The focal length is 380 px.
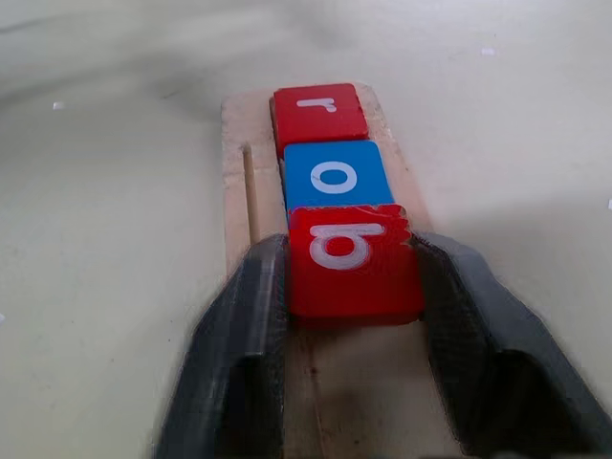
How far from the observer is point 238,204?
4.67 inches

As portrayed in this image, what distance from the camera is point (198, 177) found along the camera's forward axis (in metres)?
0.130

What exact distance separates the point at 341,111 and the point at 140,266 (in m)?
0.086

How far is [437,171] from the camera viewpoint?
0.435ft

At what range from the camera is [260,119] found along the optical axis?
0.143m

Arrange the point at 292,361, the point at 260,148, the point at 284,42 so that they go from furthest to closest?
1. the point at 284,42
2. the point at 260,148
3. the point at 292,361

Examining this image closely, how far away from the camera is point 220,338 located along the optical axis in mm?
64

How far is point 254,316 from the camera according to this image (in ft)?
0.219

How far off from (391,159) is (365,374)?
0.245 feet

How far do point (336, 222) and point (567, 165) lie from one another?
0.091 metres

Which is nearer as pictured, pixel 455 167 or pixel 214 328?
pixel 214 328

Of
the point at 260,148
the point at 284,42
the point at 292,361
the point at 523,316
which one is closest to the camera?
the point at 523,316

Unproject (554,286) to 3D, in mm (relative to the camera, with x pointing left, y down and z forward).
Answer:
(-70, 16, 103)

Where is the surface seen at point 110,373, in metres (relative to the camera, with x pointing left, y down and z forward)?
(0.047, 0.035, 0.091)

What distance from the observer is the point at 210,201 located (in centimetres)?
12.4

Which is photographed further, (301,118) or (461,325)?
(301,118)

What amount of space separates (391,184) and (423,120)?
0.137 ft

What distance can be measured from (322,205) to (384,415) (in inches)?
2.34

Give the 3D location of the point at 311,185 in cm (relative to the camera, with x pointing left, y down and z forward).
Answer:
(-0.3, -1.4, 12.0)

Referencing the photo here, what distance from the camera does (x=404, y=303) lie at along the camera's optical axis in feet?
0.297

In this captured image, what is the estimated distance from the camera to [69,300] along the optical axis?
10.4 cm

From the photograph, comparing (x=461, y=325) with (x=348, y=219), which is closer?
(x=461, y=325)

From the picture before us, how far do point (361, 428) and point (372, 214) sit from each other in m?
0.054
